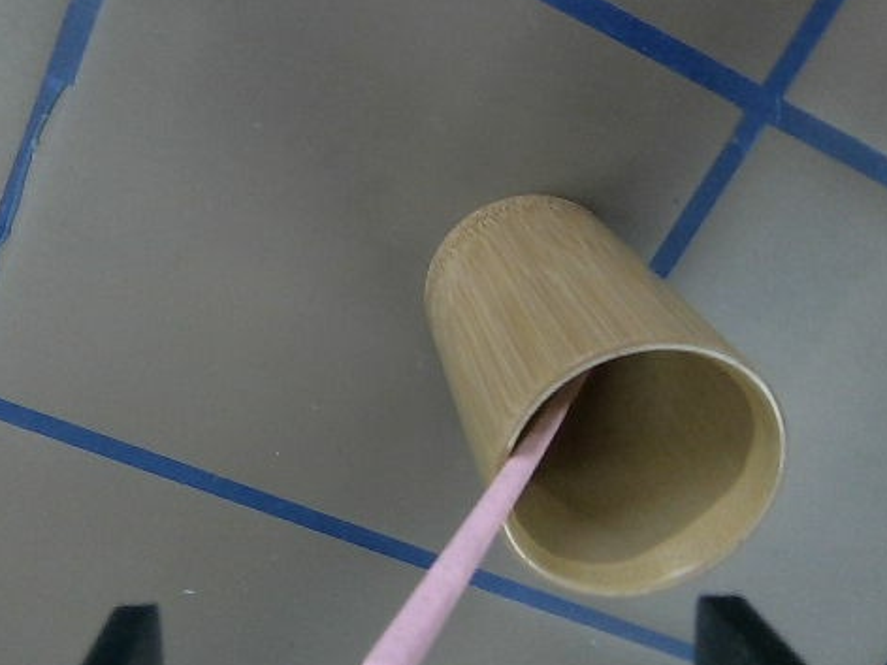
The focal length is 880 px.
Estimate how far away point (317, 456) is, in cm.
37.3
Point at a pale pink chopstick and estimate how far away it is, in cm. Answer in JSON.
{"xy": [394, 660], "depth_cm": 14.9}
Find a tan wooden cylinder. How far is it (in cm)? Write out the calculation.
Location: (658, 479)
Edge pixels: (433, 258), (727, 552)
Size in the image = sqrt((727 - 433)^2 + (552 - 258)^2) = 416 px
True size ≈ 14.3 cm
Distance = focal length * true size / size in the image = 880 * 14.3 / 416 = 30.2 cm
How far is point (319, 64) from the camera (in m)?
0.31
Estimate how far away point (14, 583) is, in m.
0.39
